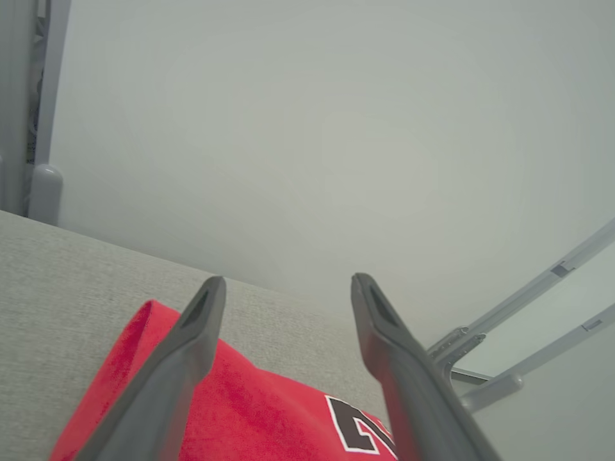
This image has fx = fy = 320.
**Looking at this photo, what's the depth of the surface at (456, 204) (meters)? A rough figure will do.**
0.55 meters.

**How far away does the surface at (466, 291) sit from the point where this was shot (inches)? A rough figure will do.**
Roughly 27 inches from the viewpoint.

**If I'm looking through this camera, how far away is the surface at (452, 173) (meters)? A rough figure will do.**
It's roughly 0.52 meters from the lens.

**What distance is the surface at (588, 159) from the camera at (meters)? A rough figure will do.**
Depth: 0.52 meters.

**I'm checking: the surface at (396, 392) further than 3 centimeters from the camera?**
yes

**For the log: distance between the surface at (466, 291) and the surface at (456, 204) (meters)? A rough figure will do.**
Somewhere around 0.23 meters.

